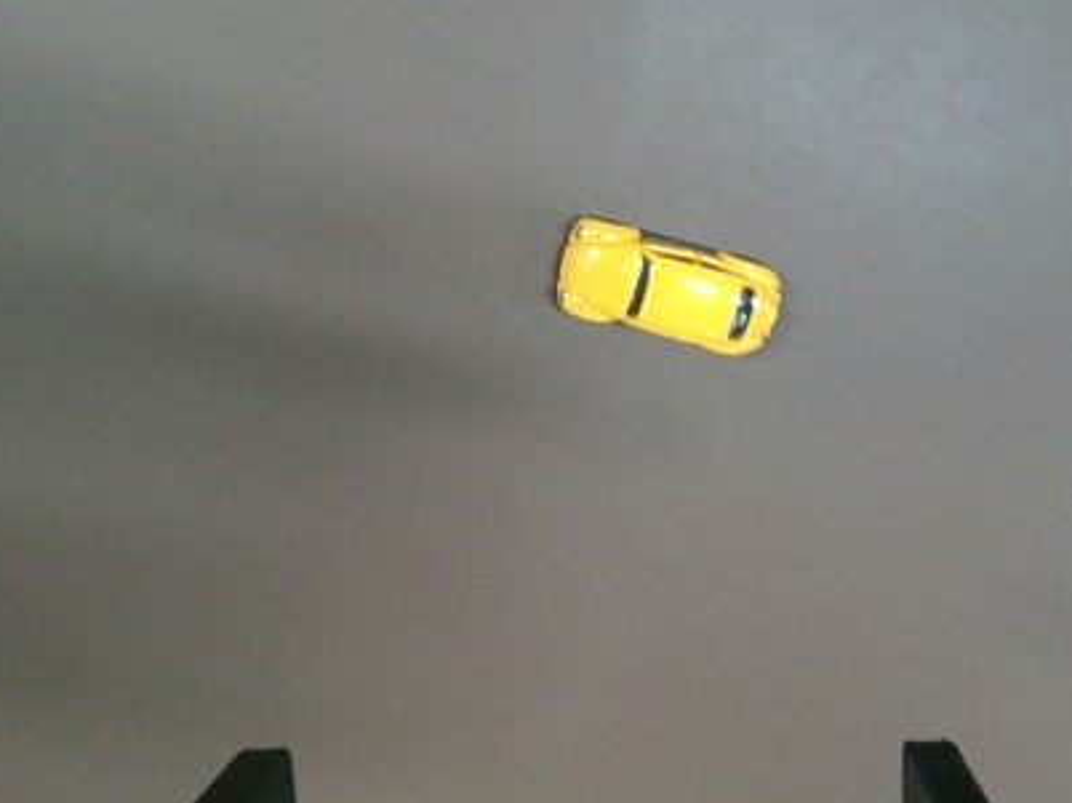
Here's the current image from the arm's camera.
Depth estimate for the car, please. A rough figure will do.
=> 18 in
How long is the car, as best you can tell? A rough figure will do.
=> 4 in
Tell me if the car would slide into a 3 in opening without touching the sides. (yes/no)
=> yes
